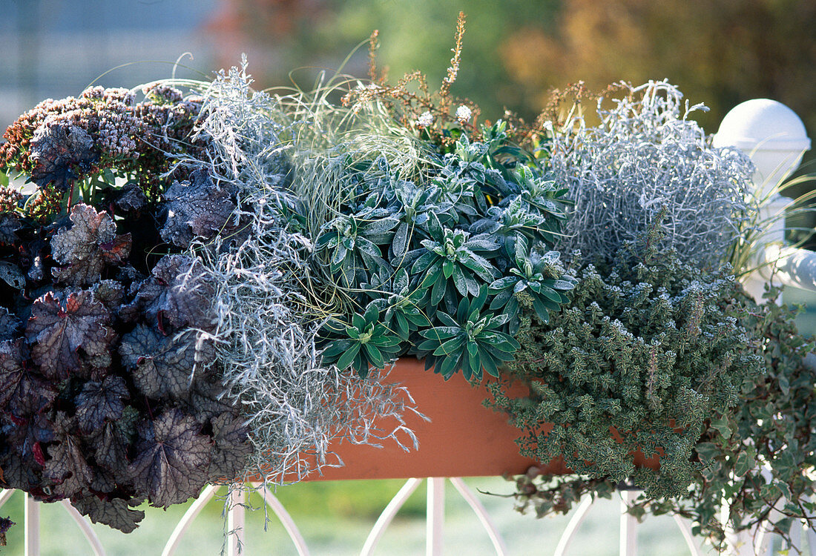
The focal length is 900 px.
The white ball finial appears at a camera distance of 1.27m.
The green euphorbia rosette located at (469, 340) appears at a camera distance of 0.95m.
The white fence post located at (772, 167) appears at a camera distance of 1.29m.
The silver wire plant located at (276, 299) appears at a camera distance of 0.95m.
The terracotta planter box located at (446, 436) appears at a camera distance of 1.03m.
